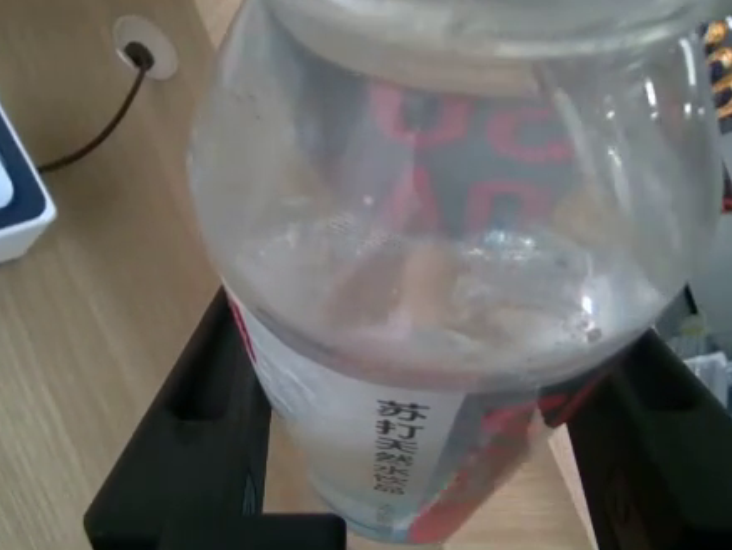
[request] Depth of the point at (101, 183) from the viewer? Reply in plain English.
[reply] The point at (101, 183) lies at roughly 15.7 inches from the camera.
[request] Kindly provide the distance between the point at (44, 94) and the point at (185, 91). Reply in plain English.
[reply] The real-world distance between the point at (44, 94) and the point at (185, 91) is approximately 5.1 inches.
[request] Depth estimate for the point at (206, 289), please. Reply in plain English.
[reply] From where the picture was taken, the point at (206, 289) is about 17.5 inches away.
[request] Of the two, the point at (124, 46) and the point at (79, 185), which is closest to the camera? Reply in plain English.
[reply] When the point at (124, 46) and the point at (79, 185) are compared by distance to the camera, the closer is the point at (79, 185).
